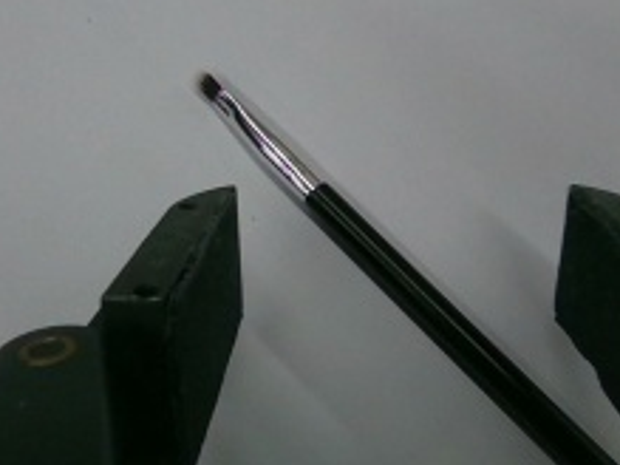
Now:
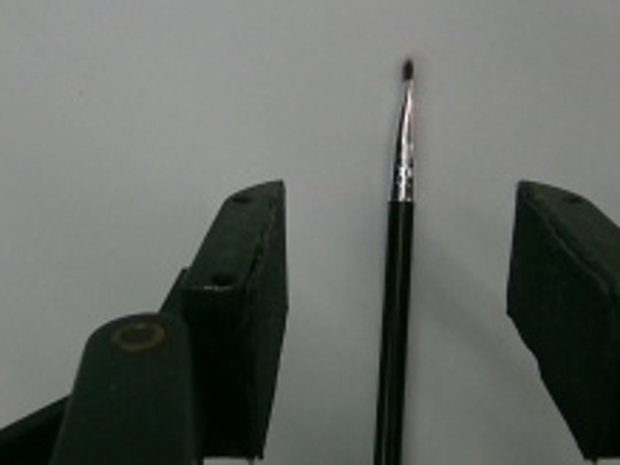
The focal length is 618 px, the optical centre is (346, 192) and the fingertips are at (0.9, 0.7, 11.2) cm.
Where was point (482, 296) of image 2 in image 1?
[518, 302]
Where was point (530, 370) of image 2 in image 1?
[585, 381]
